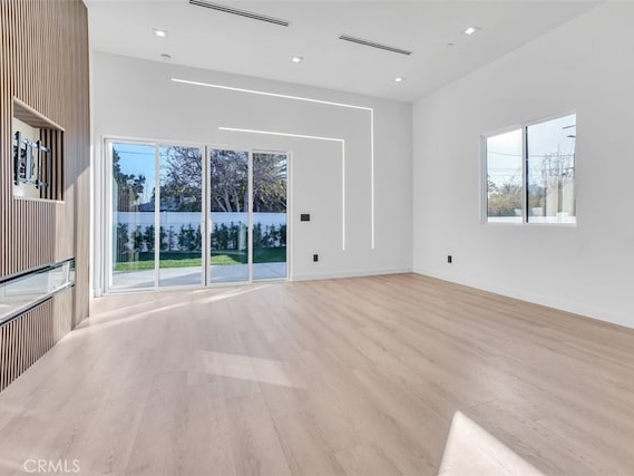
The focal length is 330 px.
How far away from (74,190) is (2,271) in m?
1.41

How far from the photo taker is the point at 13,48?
2468mm

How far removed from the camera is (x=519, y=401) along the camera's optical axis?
2051 millimetres

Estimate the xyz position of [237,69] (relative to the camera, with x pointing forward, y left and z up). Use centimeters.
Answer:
(545, 128, 273)

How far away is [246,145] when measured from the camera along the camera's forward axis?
5.77 m

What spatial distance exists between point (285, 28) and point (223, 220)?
3.02 meters

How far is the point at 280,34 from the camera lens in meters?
4.35

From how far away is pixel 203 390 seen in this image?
2241 mm

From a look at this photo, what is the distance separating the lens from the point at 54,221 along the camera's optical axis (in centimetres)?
307

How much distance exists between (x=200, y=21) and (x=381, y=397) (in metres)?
4.56

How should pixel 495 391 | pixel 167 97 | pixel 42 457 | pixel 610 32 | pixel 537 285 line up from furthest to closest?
pixel 167 97 > pixel 537 285 > pixel 610 32 > pixel 495 391 > pixel 42 457

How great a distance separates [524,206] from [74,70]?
19.0 feet

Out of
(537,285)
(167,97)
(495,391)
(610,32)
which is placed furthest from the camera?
(167,97)

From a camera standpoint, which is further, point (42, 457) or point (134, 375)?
point (134, 375)

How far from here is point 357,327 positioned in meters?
3.55

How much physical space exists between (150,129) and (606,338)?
6.31 m

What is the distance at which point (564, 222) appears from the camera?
13.8 ft

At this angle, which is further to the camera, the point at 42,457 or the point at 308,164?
the point at 308,164

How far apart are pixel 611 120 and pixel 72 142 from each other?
18.9ft

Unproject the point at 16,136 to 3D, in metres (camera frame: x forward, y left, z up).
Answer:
(2.64, 2.32, 0.78)

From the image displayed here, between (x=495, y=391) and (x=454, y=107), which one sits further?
(x=454, y=107)

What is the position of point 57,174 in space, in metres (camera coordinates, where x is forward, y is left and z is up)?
(3.22, 2.46, 0.60)

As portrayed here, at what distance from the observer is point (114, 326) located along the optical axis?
3640 millimetres
